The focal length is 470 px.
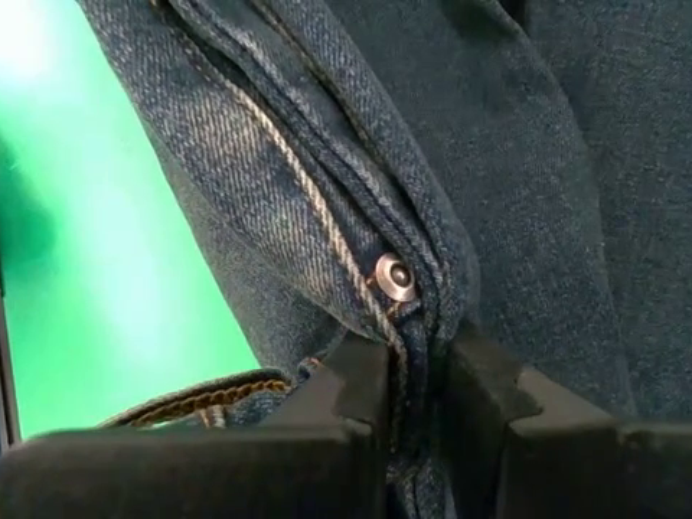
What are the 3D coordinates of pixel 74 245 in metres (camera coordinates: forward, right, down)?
(0.284, -0.163, -0.008)

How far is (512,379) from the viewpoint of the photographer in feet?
0.227

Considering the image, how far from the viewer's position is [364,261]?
0.090 meters

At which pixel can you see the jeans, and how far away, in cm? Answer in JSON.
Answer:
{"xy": [408, 325], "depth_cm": 8.8}

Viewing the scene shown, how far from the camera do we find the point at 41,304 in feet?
0.958

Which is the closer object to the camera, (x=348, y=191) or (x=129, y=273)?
(x=348, y=191)

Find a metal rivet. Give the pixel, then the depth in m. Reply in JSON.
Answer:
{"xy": [395, 277], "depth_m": 0.090}

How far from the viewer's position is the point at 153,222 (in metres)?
0.268

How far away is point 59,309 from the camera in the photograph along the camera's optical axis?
0.288m

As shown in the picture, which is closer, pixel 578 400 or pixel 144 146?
pixel 578 400

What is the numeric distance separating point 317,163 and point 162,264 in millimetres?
201

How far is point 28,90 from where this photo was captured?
293mm

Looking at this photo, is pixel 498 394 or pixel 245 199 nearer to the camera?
pixel 498 394

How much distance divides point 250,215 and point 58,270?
24.7 centimetres

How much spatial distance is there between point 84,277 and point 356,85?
25.2 centimetres

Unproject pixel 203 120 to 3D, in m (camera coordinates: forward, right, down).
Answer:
(0.098, -0.029, -0.029)

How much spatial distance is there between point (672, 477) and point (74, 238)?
1.032 feet

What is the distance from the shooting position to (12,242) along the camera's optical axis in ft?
0.978

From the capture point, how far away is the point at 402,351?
0.087 m
